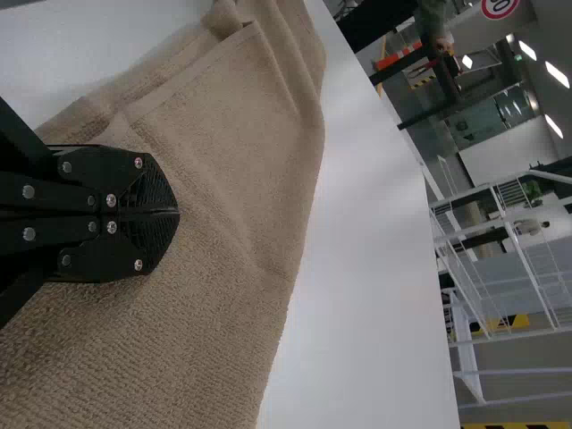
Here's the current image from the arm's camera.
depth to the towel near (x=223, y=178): 231 mm
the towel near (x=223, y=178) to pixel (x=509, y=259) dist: 2670 mm
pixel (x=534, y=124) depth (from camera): 7175 mm
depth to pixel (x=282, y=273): 236 mm
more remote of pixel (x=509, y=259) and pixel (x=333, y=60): pixel (x=509, y=259)
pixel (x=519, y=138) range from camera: 7403 mm
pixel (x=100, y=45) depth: 213 mm
